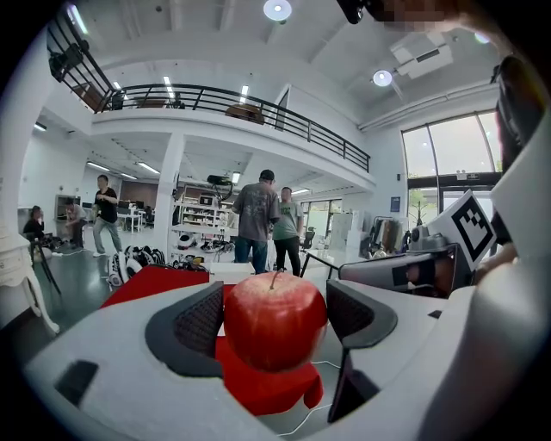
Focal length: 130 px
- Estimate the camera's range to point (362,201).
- Somewhere near 402.0 centimetres.
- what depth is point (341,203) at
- 485.7 centimetres from the camera.
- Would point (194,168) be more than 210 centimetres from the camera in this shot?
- Yes
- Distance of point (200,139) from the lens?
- The depth is 189.6 centimetres.
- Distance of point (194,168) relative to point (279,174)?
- The distance is about 304.0 centimetres.
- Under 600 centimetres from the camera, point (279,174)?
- Yes
